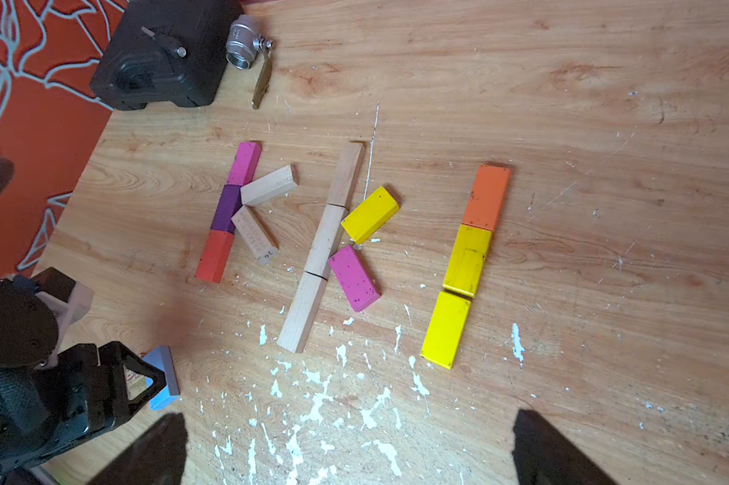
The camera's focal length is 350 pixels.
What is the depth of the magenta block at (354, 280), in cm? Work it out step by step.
True size ≈ 6.3 cm
Opposite edges: (338, 251), (368, 305)
Size in the image = sqrt((368 - 338)^2 + (305 - 251)^2) = 62 px
Depth = focal length * true size / size in the image = 350 * 6.3 / 62 = 35.6 cm
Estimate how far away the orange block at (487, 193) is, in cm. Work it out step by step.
True size ≈ 6.1 cm
Opposite edges: (478, 227), (495, 166)
Size in the image = sqrt((495 - 478)^2 + (227 - 166)^2) = 63 px
Depth = focal length * true size / size in the image = 350 * 6.1 / 63 = 33.9 cm
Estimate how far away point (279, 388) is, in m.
0.359
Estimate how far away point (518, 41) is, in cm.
39.0
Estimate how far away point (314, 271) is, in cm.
37.3
